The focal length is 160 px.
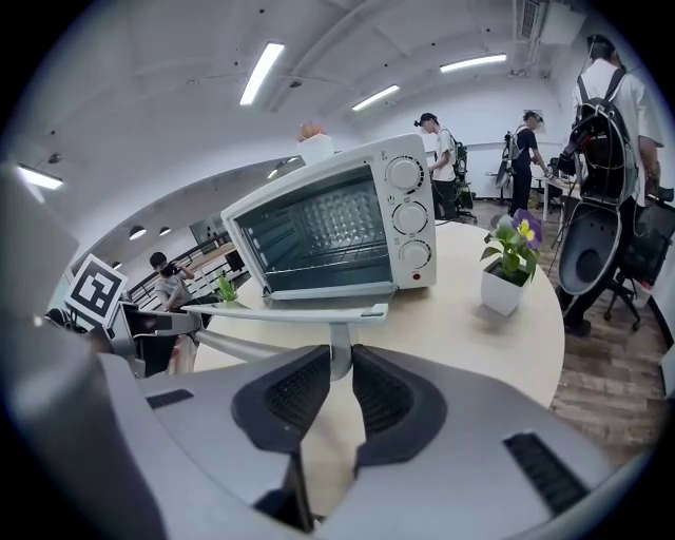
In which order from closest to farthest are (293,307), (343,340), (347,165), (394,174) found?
(343,340) < (394,174) < (347,165) < (293,307)

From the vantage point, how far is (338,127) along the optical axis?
3863 millimetres

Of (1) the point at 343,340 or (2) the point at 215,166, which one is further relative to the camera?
(2) the point at 215,166

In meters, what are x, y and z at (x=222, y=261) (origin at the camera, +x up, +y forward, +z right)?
(0.148, 2.966, -2.567)

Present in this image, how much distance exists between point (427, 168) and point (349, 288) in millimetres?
252

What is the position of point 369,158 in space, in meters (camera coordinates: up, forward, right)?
(0.155, 0.198, 0.040)

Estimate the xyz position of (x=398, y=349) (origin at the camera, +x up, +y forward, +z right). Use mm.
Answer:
(-118, 208, 82)

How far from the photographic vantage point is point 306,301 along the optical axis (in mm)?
382

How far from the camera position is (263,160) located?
2.911m

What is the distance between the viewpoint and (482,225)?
2.121 metres

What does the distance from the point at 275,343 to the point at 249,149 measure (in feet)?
13.046

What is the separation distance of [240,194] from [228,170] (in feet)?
6.036

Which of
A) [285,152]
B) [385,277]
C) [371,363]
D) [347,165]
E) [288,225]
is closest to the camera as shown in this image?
[371,363]

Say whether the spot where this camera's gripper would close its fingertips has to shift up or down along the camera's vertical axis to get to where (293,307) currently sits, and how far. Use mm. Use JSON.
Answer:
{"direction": "down", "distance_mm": 44}

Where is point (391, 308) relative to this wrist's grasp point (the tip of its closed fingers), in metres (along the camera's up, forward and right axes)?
(-0.023, 0.177, 0.101)

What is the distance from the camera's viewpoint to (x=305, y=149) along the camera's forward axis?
9.18 inches

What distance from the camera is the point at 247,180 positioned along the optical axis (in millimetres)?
4109

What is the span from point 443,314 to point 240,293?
64.2cm

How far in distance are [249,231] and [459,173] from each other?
2331mm

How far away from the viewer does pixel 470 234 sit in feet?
1.436

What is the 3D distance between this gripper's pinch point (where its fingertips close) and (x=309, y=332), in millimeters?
201

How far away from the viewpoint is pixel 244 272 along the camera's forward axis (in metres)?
3.142

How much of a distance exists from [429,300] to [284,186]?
12.99 inches

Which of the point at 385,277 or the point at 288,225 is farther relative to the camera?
the point at 288,225

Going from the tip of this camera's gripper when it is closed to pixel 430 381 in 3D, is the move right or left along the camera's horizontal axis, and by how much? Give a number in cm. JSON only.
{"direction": "right", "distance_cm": 4.7}

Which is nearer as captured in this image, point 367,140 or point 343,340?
point 343,340

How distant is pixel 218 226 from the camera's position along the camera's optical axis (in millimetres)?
4045
